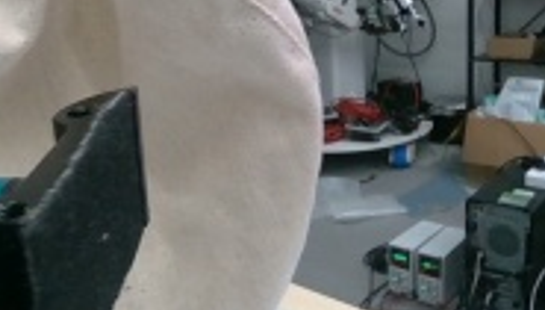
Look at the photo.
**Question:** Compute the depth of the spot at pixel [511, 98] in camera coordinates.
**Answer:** about 264.8 cm

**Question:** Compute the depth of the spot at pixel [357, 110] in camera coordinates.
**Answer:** about 299.7 cm

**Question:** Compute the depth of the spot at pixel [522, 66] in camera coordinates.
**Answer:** about 306.5 cm

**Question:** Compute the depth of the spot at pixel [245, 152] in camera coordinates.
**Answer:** about 18.5 cm

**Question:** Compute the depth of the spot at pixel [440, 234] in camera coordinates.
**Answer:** about 188.6 cm

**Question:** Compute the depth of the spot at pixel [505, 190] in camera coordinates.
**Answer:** about 164.2 cm

